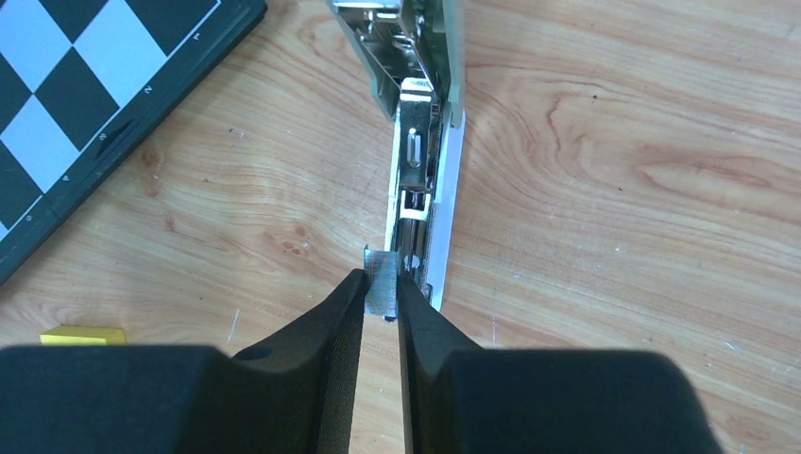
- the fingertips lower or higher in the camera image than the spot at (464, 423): Higher.
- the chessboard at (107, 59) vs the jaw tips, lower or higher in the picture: Higher.
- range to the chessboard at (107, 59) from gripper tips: 164 mm.
